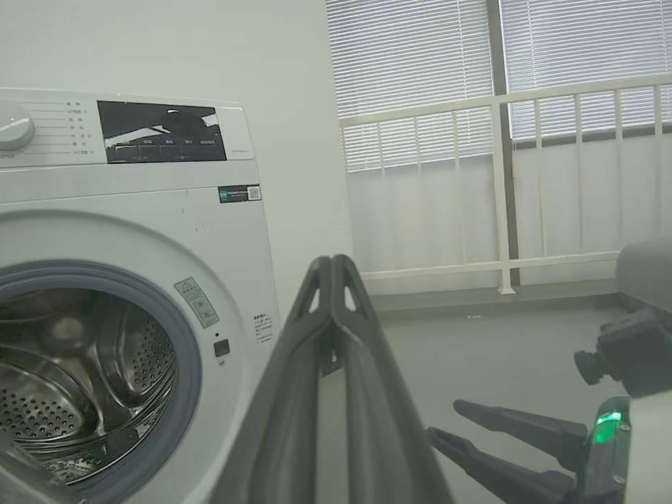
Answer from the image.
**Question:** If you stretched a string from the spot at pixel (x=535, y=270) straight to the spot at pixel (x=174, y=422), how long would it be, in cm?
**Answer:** 187.3 cm

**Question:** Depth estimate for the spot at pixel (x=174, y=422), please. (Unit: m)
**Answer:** 0.509 m

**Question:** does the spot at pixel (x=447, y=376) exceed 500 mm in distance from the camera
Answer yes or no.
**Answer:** Yes

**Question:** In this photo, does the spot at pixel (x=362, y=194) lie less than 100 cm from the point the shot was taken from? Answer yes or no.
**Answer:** No

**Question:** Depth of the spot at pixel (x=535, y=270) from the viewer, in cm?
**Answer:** 182.5 cm

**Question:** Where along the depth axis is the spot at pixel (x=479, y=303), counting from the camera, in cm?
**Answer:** 175.2 cm

